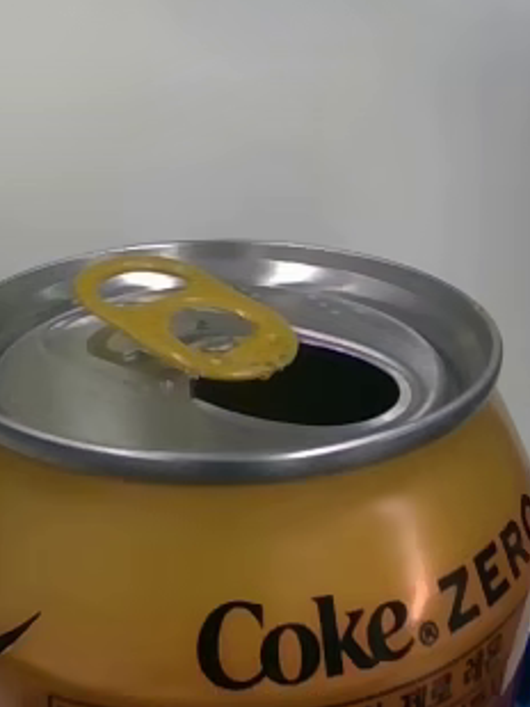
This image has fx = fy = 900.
What is the depth value of point (177, 1)?
Answer: Point (177, 1) appears at a camera distance of 42.3 cm.
Estimate the real-world distance between point (451, 218) and point (99, 62).
Answer: Measured point to point, point (451, 218) and point (99, 62) are 17.2 cm apart.
Estimate depth: point (135, 65).
Answer: The camera sees point (135, 65) at a depth of 40.2 cm.
Please tell me the depth of point (46, 216) as seen from the camera.
Answer: The camera's distance to point (46, 216) comes out to 36.2 cm.
Estimate the camera's range to point (129, 8).
Answer: The distance from the camera to point (129, 8) is 41.5 cm.
If you stretched a string from point (39, 122) straight to point (46, 216), how long would it be?
Answer: The distance from point (39, 122) to point (46, 216) is 4.8 cm.
From where this photo was taken, how far away is point (99, 62)?
Answer: The camera is separated from point (99, 62) by 39.9 cm.
